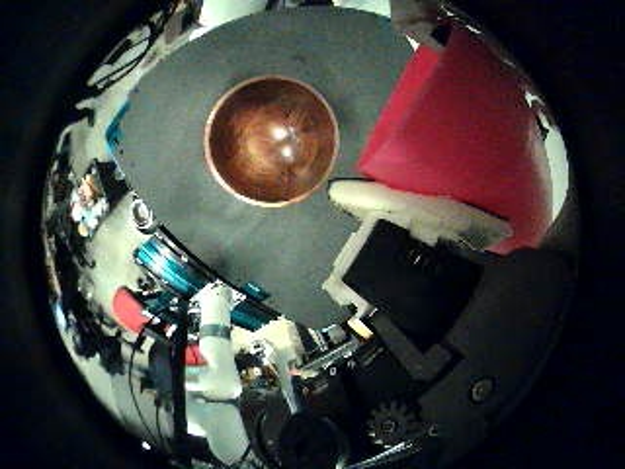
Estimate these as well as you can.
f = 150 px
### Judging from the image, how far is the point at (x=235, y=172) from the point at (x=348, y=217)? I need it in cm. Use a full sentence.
From the point at (x=235, y=172) to the point at (x=348, y=217) it is 28.9 cm.

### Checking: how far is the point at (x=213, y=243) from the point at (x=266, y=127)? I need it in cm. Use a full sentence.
The Euclidean distance from the point at (x=213, y=243) to the point at (x=266, y=127) measures 25.4 cm.

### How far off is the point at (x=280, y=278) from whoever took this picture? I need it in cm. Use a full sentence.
The point at (x=280, y=278) lies at roughly 39.1 cm from the camera.

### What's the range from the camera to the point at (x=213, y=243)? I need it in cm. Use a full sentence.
Along the camera's viewing axis, the point at (x=213, y=243) is 29.1 cm out.

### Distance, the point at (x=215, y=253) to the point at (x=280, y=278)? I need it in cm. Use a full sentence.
Measured in 3D, the distance from the point at (x=215, y=253) to the point at (x=280, y=278) is 17.8 cm.

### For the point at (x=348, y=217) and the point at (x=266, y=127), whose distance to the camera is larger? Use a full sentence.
Measured from the camera, the farther of the point at (x=348, y=217) and the point at (x=266, y=127) is the point at (x=348, y=217).

